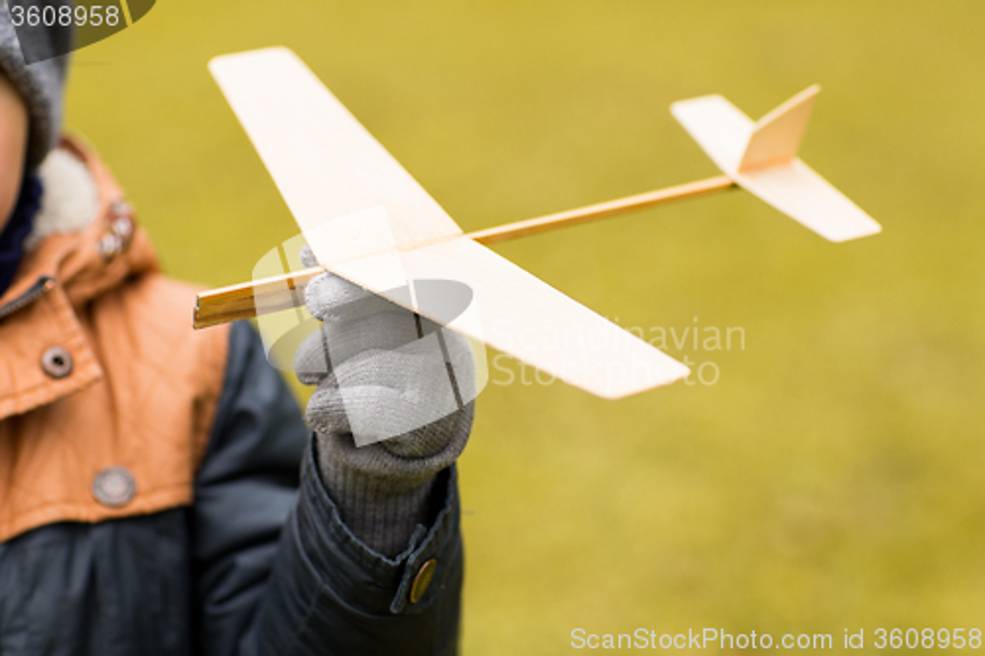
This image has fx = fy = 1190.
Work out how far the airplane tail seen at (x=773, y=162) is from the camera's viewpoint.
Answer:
623 millimetres
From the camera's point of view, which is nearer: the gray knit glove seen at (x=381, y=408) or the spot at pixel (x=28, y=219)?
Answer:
the gray knit glove seen at (x=381, y=408)
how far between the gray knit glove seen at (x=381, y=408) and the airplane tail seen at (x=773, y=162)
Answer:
282 millimetres
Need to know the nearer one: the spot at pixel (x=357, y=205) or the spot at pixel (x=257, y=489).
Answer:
the spot at pixel (x=357, y=205)
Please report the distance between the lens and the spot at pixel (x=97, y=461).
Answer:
545 millimetres
